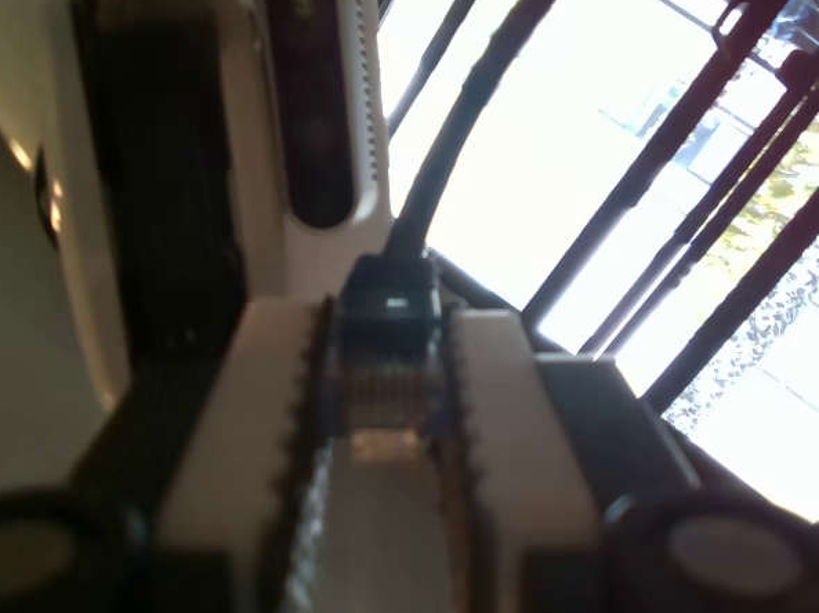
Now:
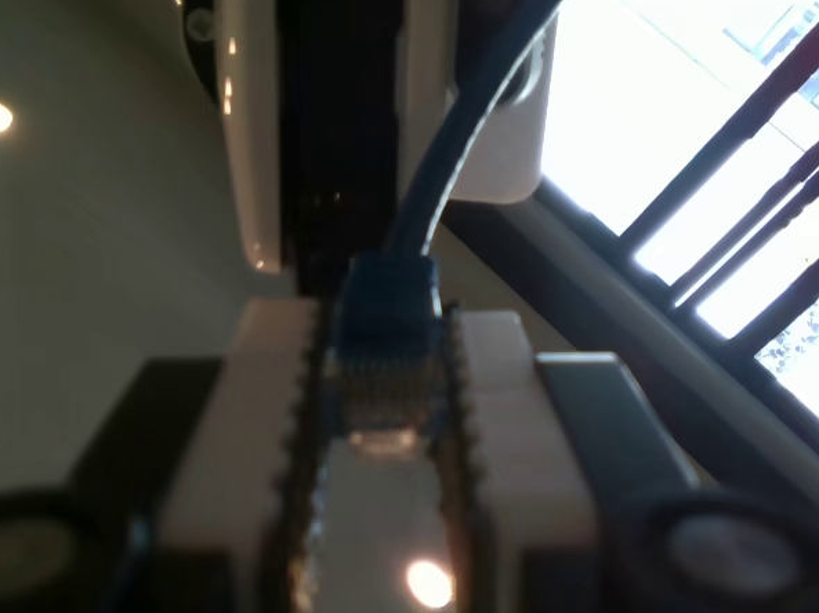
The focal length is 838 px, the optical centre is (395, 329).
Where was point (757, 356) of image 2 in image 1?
[668, 416]
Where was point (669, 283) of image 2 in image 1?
[575, 349]
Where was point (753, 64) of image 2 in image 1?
[629, 137]
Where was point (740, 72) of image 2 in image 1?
[618, 147]
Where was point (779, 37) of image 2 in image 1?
[650, 113]
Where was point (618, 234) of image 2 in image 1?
[520, 309]
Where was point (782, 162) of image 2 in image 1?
[666, 226]
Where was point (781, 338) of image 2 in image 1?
[690, 397]
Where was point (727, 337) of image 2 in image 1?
[636, 397]
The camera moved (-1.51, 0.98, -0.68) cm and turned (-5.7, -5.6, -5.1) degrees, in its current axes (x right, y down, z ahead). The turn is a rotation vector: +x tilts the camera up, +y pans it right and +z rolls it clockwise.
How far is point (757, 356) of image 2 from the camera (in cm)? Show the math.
Match in image 1: (668, 416)
Lens distortion: small
Corrected for the turn = (668, 416) rotated by (5.7, 5.6, 5.1) degrees = (754, 362)
Shift in y = 362 − 356 = 6 px, too small to triangulate
Depth ≈ 320.4 cm
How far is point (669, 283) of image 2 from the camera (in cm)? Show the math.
Match in image 1: (575, 349)
Lens distortion: small
Corrected for the turn = (575, 349) rotated by (5.7, 5.6, 5.1) degrees = (664, 285)
Shift in x = 664 − 669 = -5 px, too small to triangulate
Depth ≈ 323.3 cm
